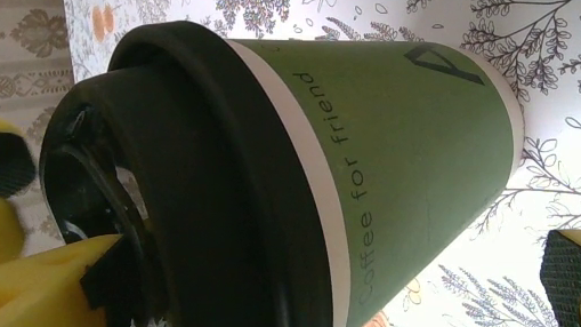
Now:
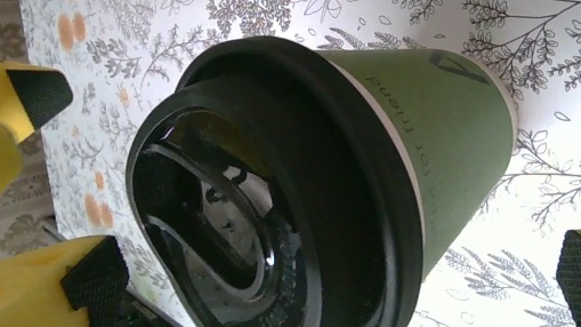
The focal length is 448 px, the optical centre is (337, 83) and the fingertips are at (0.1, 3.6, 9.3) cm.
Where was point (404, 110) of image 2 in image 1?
[340, 114]
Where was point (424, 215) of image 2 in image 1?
[346, 246]
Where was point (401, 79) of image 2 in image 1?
[347, 76]
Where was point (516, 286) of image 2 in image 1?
[519, 320]
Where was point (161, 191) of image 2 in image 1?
[83, 194]
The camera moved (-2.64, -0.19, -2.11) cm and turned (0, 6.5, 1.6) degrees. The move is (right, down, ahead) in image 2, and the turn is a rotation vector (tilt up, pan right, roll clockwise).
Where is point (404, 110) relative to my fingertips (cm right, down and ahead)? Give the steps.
In image 1: (340, 114)
Lens distortion: small
Without the rotation = (340, 114) rotated by (0, -6.5, -1.6) degrees = (290, 115)
Shift in x = 290 − 404 = -114 px
Pixels from centre = 290 − 337 = -47 px
Depth = (focal length × move right − pixels from centre × move ahead) ÷ shift = (448 × (-2.64) − (-47) × (-2.11)) ÷ (-114) = (-1182.72 − 99.17) ÷ (-114) = -1281.89 ÷ (-114) = 11.2 cm
Right of the camera = (x − centre x) × depth ÷ focal length = (404 − 337) × 11.2 ÷ 448 = 1.7 cm
Down from the camera = (y − centre y) × depth ÷ focal length = (110 − 83) × 11.2 ÷ 448 = 0.7 cm
Offset = (right, down, depth) − fingertips = (1.7, 0.7, 11.2) − (0.1, 3.6, 9.3) = (1.6, -2.9, 1.9) cm
Would the fingertips close on that exact spot? no
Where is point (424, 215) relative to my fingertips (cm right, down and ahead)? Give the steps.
In image 1: (346, 246)
Lens distortion: small
Without the rotation = (346, 246) rotated by (0, -6.5, -1.6) degrees = (300, 247)
Shift in x = 300 − 424 = -124 px
Pixels from centre = 300 − 337 = -37 px
Depth = (focal length × move right − pixels from centre × move ahead) ÷ shift = (448 × (-2.64) − (-37) × (-2.11)) ÷ (-124) = (-1182.72 − 78.07) ÷ (-124) = -1260.79 ÷ (-124) = 10.2 cm
Right of the camera = (x − centre x) × depth ÷ focal length = (424 − 337) × 10.2 ÷ 448 = 2.0 cm
Down from the camera = (y − centre y) × depth ÷ focal length = (215 − 83) × 10.2 ÷ 448 = 3.0 cm
Offset = (right, down, depth) − fingertips = (2.0, 3.0, 10.2) − (0.1, 3.6, 9.3) = (1.9, -0.6, 0.9) cm
Would the fingertips close on that exact spot? maybe
